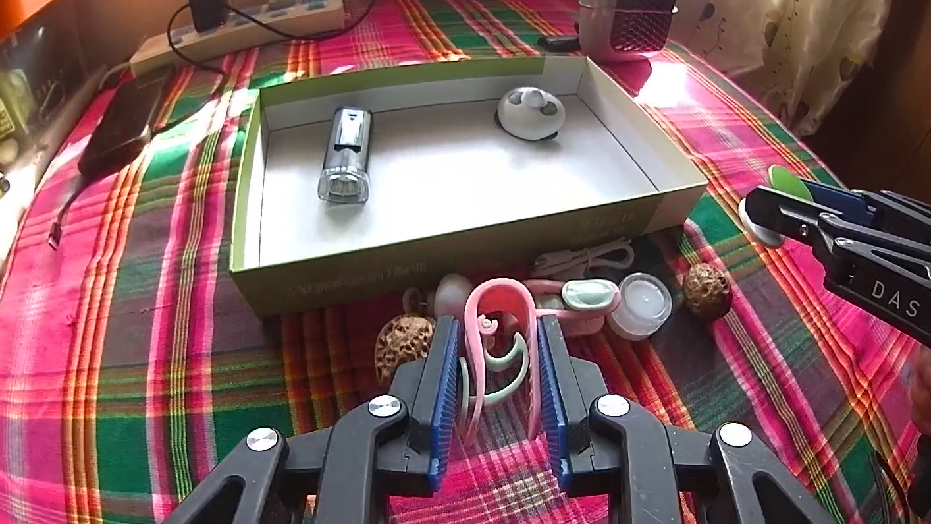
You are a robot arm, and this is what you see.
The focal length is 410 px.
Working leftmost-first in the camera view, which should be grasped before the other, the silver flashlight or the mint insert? The silver flashlight.
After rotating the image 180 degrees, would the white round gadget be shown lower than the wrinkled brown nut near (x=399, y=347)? Yes.
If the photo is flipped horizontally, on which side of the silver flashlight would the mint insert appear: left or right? Left.
